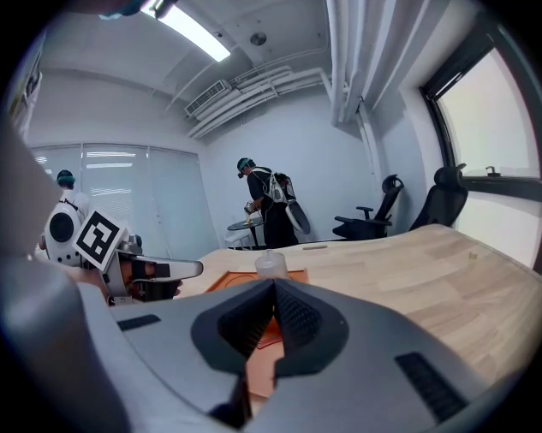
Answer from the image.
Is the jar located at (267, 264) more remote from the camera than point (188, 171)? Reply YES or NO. NO
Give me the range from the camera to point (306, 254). 0.55 m
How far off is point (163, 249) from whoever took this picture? 1.72 m
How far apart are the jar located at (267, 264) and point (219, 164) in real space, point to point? 2.75 m
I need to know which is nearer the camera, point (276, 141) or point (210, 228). point (276, 141)
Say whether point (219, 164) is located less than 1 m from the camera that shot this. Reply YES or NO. NO
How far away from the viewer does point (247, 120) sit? 2.16 m
